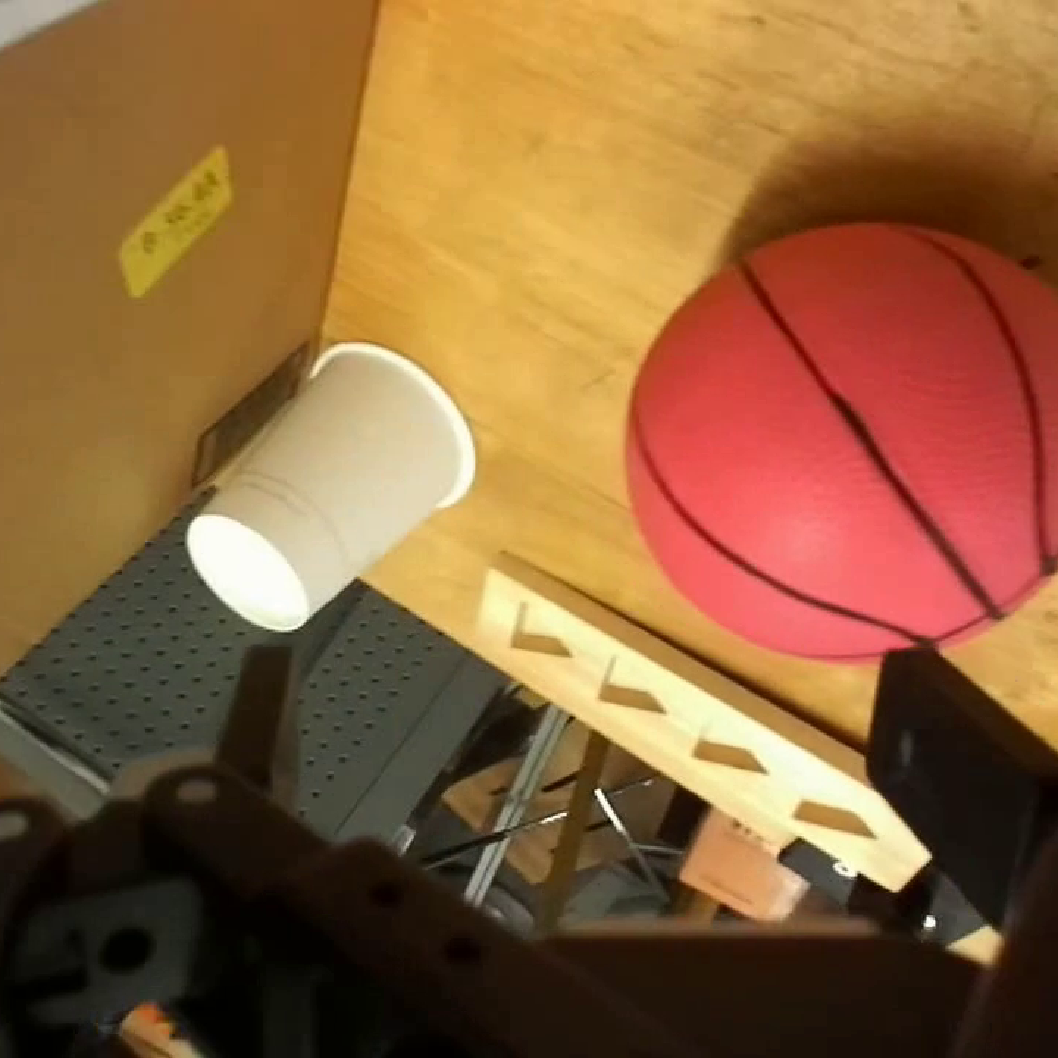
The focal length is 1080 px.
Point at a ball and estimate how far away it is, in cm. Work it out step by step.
Position in the image: (867, 409)
Edges: (866, 224), (866, 659)
Size in pixels = 659 − 224 = 435 px
Physical size ≈ 11.0 cm
Depth = focal length × physical size ÷ size in pixels = 1080 × 11.0 ÷ 435 = 27.3 cm
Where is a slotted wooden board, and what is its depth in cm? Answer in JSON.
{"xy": [756, 761], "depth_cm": 47.1}
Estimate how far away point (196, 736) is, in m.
1.120
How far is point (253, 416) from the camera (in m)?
0.471
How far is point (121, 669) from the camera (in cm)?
115.0
